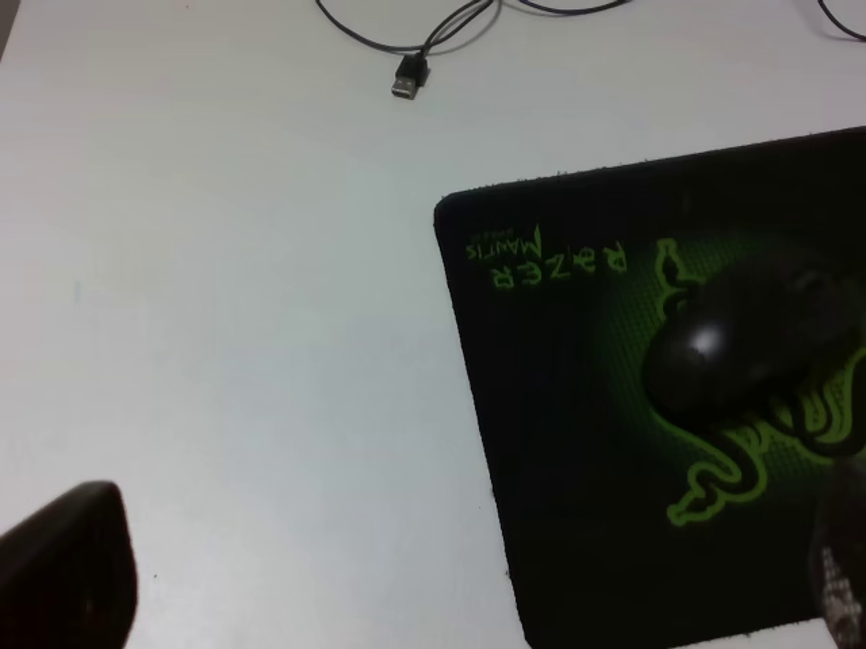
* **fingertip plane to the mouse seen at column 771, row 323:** 24.7cm
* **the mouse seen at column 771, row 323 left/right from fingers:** right: 15.0cm
